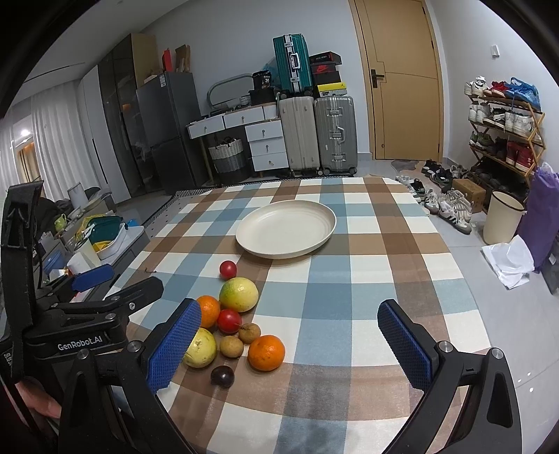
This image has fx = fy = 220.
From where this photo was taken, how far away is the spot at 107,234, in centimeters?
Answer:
Approx. 66.6 cm
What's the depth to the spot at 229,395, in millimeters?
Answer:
Approx. 188 mm
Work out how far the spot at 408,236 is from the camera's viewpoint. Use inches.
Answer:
Approx. 14.5 in
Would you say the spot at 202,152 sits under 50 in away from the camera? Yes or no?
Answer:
No
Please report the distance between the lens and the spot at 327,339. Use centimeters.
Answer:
Approx. 23.6 cm
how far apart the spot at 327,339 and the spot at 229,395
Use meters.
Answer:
Approx. 0.133 m
